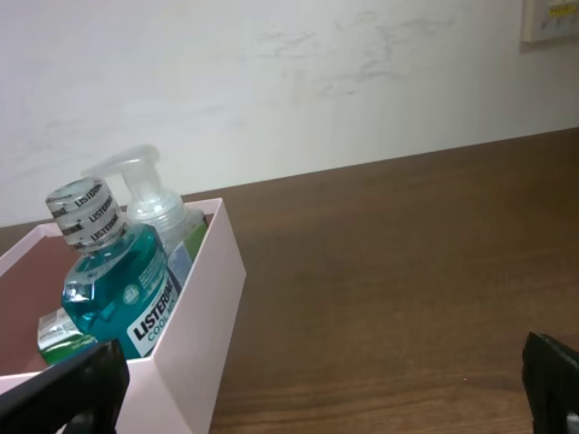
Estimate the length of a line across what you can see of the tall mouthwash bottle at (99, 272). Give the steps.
Real size ≈ 5.9 cm
Edges: (64, 285), (162, 249)
Size in pixels = sqrt((162 - 64)^2 + (285 - 249)^2) = 104 px
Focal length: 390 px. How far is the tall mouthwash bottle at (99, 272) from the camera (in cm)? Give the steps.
Distance from the camera = focal length * real size / size in pixels = 390 * 5.9 / 104 = 22.1 cm
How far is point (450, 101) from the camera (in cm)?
59.1
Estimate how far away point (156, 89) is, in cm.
56.2
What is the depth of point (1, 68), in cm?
53.7
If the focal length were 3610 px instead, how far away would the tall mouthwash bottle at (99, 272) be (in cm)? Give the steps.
Distance from the camera = focal length * real size / size in pixels = 3610 * 5.9 / 104 = 204.8 cm
